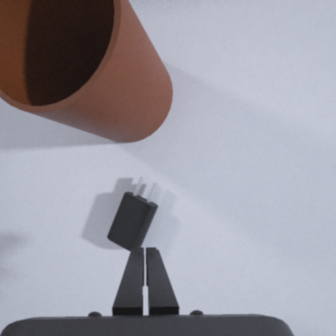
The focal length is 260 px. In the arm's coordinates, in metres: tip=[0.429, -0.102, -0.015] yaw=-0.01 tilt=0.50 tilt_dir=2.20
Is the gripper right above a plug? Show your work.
Plug: at (133, 218)
Going straight down, the gripper lands at: (169, 230)
Offset right in the image ≈ -0.025 m
Offset up in the image ≈ 0.012 m
Image right, in the arm's axes = (cos(yaw), sin(yaw)) = (cos(-0.01), sin(-0.01)) = (1.000, -0.010)
Image up, in the arm's axes = (-sin(yaw), cos(yaw)) = (0.010, 1.000)
Move = offset right * image right + offset up * image up = -0.025 * (1.000, -0.010) + 0.012 * (0.010, 1.000) = (-0.025, 0.012) m
Goal = tip + move = (0.429, -0.102) + (-0.025, 0.012) = (0.404, -0.090) m
Distance to move = sqrt((-0.025)^2 + 0.012^2) = 0.028 m
Lined up (within 0.02 m)? 0.028 >= 0.02, so no
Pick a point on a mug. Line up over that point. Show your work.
Mug: at (66, 57)
Going straight down, the gripper lands at: (169, 230)
Offset right in the image ≈ -0.066 m
Offset up in the image ≈ 0.132 m
Image right, in the arm's axes = (cos(yaw), sin(yaw)) = (cos(-0.01), sin(-0.01)) = (1.000, -0.010)
Image up, in the arm's axes = (-sin(yaw), cos(yaw)) = (0.010, 1.000)
Move = offset right * image right + offset up * image up = -0.066 * (1.000, -0.010) + 0.132 * (0.010, 1.000) = (-0.065, 0.133) m
Goal = tip + move = (0.429, -0.102) + (-0.065, 0.133) = (0.364, 0.031) m
Distance to move = sqrt((-0.065)^2 + 0.133^2) = 0.148 m
Lined up to begin with (within 0.02 m)? 0.148 >= 0.02, so no
